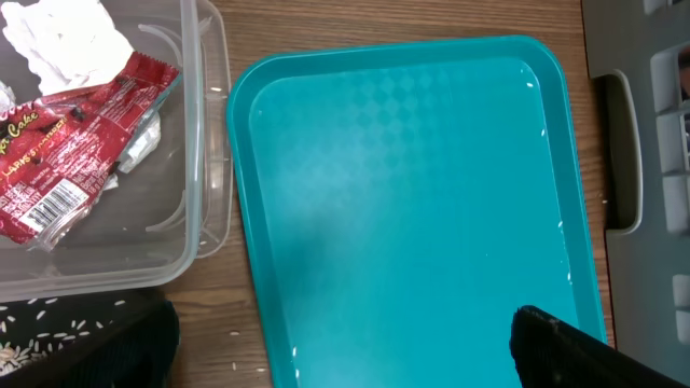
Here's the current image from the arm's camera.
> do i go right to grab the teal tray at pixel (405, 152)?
yes
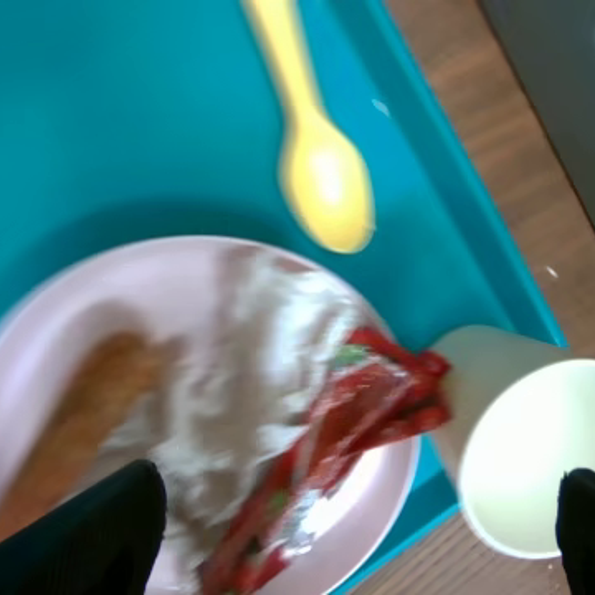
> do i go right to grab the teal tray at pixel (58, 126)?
no
